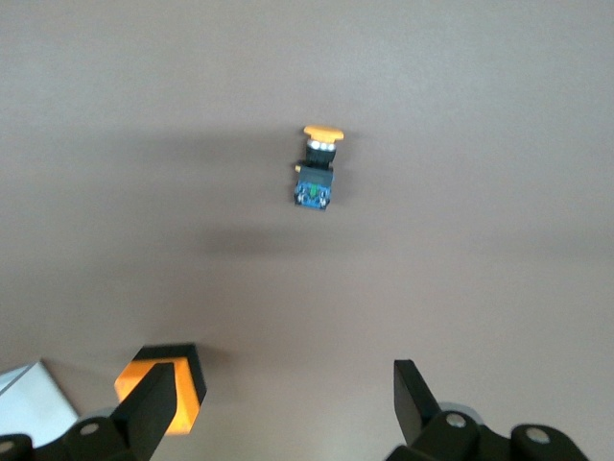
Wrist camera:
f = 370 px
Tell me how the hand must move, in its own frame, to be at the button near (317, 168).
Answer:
0.8 inches right; 3.8 inches up; 8.1 inches forward.
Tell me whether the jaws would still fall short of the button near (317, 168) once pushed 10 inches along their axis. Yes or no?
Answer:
No.
